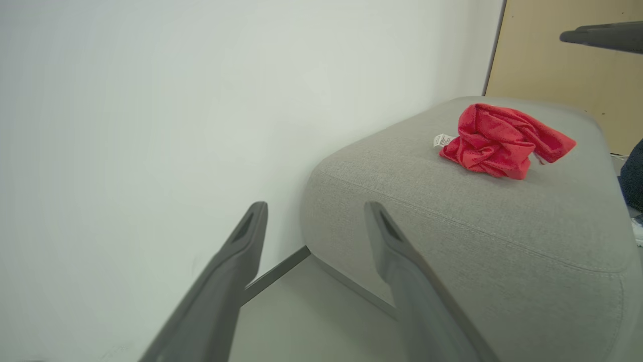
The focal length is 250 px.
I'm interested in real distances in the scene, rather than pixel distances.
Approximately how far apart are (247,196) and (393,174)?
303 millimetres

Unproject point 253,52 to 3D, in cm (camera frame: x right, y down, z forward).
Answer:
(-12.0, -22.2, 44.5)

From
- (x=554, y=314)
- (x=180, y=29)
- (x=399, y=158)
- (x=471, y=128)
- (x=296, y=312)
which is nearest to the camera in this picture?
(x=554, y=314)

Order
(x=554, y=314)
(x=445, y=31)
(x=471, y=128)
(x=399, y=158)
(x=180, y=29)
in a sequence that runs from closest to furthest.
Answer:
(x=554, y=314) < (x=180, y=29) < (x=471, y=128) < (x=399, y=158) < (x=445, y=31)

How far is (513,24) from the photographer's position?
1.30 metres

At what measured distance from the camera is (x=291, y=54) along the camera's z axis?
1.648ft

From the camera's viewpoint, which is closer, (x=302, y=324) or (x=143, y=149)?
(x=143, y=149)

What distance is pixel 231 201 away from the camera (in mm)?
504

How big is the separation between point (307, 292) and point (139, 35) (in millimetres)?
621

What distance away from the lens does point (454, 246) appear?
355 mm

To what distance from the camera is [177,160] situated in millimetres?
407

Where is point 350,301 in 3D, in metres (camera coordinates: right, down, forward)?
(0.076, 0.316, 0.605)

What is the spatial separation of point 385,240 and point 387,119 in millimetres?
818

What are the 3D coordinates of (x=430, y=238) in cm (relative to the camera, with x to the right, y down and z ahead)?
(17.1, 10.0, 37.9)

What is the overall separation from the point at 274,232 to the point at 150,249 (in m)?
0.27

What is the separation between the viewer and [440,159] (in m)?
0.47

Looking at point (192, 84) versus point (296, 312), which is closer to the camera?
point (192, 84)

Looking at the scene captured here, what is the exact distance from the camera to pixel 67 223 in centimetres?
32.3

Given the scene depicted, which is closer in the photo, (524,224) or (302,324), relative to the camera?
(524,224)

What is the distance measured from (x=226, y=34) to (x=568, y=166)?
654mm

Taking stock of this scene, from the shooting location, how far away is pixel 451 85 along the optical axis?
1.19m

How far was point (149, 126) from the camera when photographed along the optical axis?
364 mm

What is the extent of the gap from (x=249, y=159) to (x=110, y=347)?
41.5 centimetres
